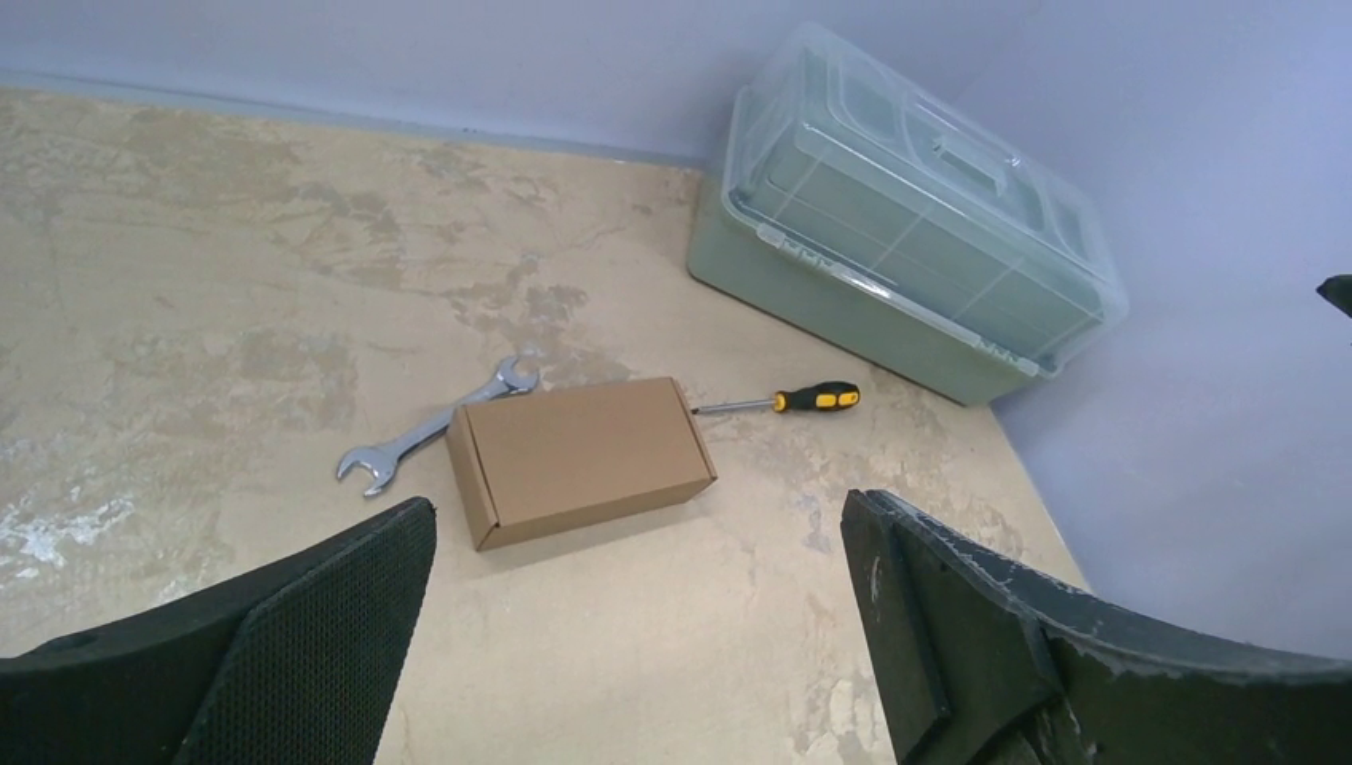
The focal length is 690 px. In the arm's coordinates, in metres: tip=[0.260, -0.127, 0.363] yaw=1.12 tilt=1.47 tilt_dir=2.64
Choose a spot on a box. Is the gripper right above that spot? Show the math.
Box: at (574, 458)
Spot straight below the gripper: (414, 737)
Offset right in the image ≈ 0.064 m
Offset up in the image ≈ 0.177 m
Image right, in the arm's axes = (cos(yaw), sin(yaw)) = (cos(1.12), sin(1.12)) = (0.436, 0.900)
Image up, in the arm's axes = (-sin(yaw), cos(yaw)) = (-0.900, 0.436)
Move = offset right × image right + offset up × image up = 0.064 × (0.436, 0.900) + 0.177 × (-0.900, 0.436) = (-0.131, 0.135) m
Goal = tip + move = (0.260, -0.127) + (-0.131, 0.135) = (0.129, 0.008) m
Distance to move = √((-0.131)² + 0.135²) = 0.188 m
Lined up (within 0.02 m)? 0.188 ≥ 0.02, so no
